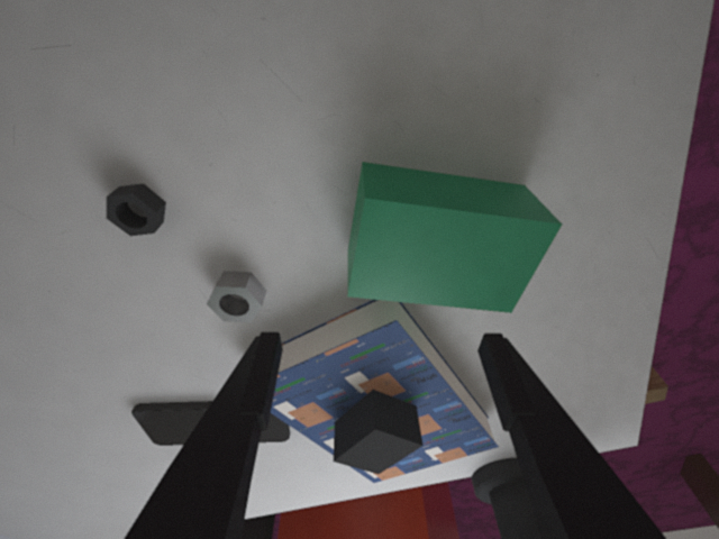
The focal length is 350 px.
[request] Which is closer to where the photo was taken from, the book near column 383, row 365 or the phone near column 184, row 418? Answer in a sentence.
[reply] The book sits closer.
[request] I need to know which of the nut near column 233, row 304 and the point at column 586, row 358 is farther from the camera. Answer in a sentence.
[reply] The point at column 586, row 358 is further away.
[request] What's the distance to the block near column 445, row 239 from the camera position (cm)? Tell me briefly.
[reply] 17.5 cm.
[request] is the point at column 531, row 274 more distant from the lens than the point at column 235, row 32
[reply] Yes
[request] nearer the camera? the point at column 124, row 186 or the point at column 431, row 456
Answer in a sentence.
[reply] The point at column 124, row 186 is nearer.
